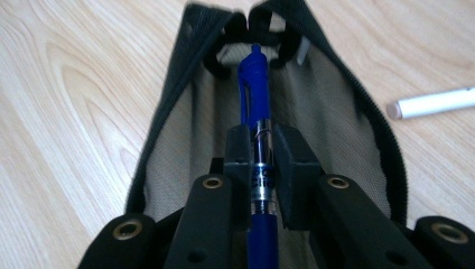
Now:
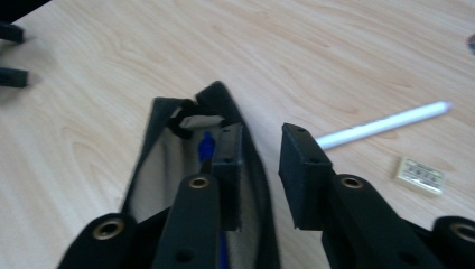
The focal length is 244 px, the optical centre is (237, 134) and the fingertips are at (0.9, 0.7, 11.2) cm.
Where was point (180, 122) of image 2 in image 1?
[218, 52]
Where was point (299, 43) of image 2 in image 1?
out of view
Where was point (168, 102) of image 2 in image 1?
[209, 14]
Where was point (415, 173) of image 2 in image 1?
out of view
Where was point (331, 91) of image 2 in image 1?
[434, 32]
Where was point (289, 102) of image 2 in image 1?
[371, 42]
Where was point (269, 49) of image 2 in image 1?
out of view
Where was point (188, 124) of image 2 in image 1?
[226, 57]
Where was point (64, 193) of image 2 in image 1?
[50, 135]
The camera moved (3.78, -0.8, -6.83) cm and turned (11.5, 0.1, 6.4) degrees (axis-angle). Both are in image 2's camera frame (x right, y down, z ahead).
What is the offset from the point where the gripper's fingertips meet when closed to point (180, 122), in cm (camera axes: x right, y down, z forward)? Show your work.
In image 1: (218, 52)
Lens distortion: small
With the camera's turn undone = (218, 52) rotated by (-11.5, -0.1, -6.4) degrees = (212, 106)
Shift in x = 212 - 180 = 32 px
Pixels from centre = 212 - 237 = -25 px
Depth = (focal length × move right - pixels from centre × move ahead) / shift = (244 × 3.78 - (-25) × (-6.83)) / 32 = (922.32 - 170.75) / 32 = 751.57 / 32 = 23.5 cm
Right of the camera = (x - centre x) × depth / focal length = (180 - 237) × 23.5 / 244 = -5.5 cm
Down from the camera = (y - centre y) × depth / focal length = (122 - 134) × 23.5 / 244 = -1.2 cm
Offset = (right, down, depth) - fingertips = (-5.5, -1.2, 23.5) - (0.9, 0.7, 11.2) = (-6.4, -1.9, 12.3) cm
Between the fingers? no
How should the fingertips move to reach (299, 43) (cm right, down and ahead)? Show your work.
In image 1: out of view, so can't triangulate
Estimated depth ≈ 29.9 cm
Right of the camera = (x - centre x) × depth / focal length = (299 - 237) × 29.9 / 244 = 7.6 cm
Down from the camera = (y - centre y) × depth / focal length = (43 - 134) × 29.9 / 244 = -11.2 cm
Offset = (right, down, depth) - fingertips = (7.6, -11.2, 29.9) - (0.9, 0.7, 11.2) = (6.7, -11.9, 18.7) cm
Between the fingers? no
